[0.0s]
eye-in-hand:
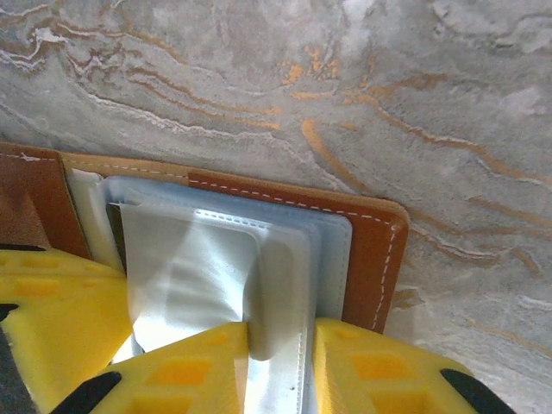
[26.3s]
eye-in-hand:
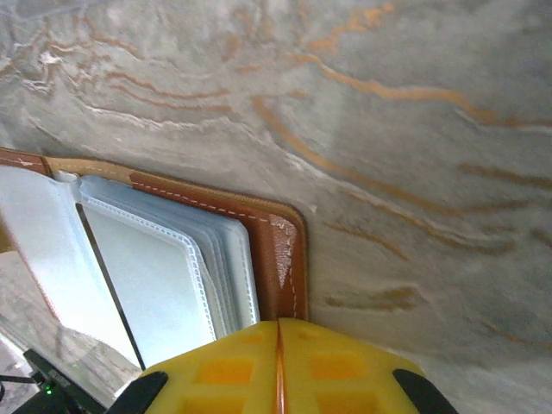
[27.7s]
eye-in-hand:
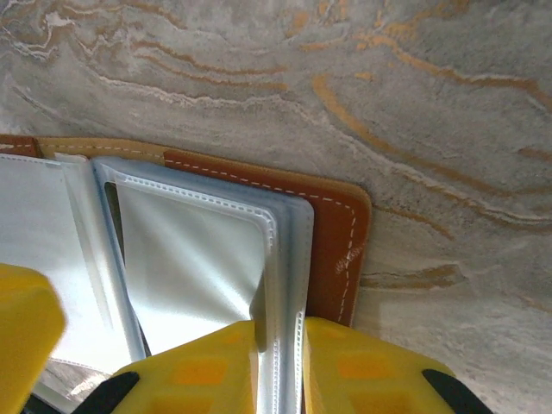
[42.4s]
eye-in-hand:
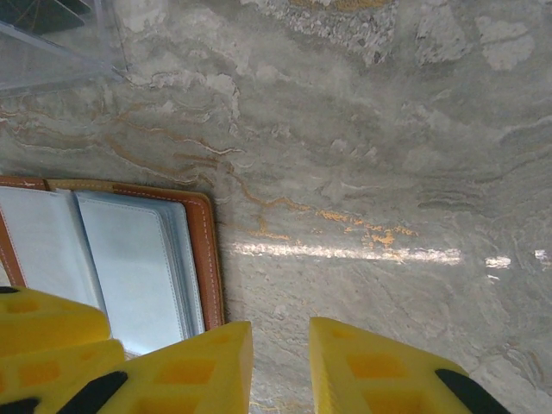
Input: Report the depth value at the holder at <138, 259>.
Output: 16 cm.
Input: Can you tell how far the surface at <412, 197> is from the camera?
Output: 12 cm.
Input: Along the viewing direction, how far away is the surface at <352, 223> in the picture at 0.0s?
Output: 8 cm.
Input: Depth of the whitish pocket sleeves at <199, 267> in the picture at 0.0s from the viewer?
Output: 9 cm.
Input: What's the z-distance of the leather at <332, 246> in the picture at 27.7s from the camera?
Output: 8 cm.
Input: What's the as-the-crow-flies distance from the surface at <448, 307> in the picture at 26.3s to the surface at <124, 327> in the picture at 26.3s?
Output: 13 cm.
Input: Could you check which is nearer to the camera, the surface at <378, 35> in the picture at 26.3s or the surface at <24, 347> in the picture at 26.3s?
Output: The surface at <378, 35> in the picture at 26.3s.
